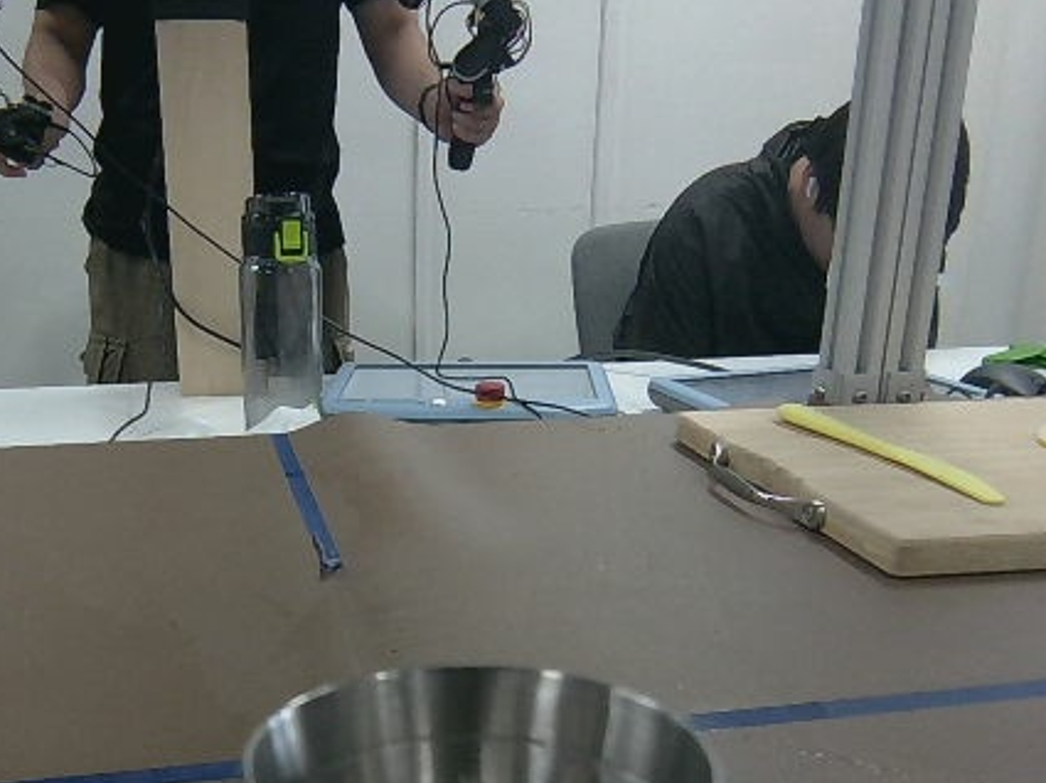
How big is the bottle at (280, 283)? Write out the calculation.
Physical size ≈ 17.2 cm
Endpoints: (277, 196), (285, 407)
Size in pixels = √((285 - 277)² + (407 - 196)²) = 211 px
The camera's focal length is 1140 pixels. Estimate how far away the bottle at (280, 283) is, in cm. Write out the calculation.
Depth = focal length × physical size / size in pixels = 1140 × 17.2 / 211 = 92.9 cm
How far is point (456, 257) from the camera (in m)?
2.65
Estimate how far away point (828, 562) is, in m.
0.50
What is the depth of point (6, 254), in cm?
246.1
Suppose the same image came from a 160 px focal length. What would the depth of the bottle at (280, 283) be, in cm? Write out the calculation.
Depth = focal length × physical size / size in pixels = 160 × 17.2 / 211 = 13.0 cm
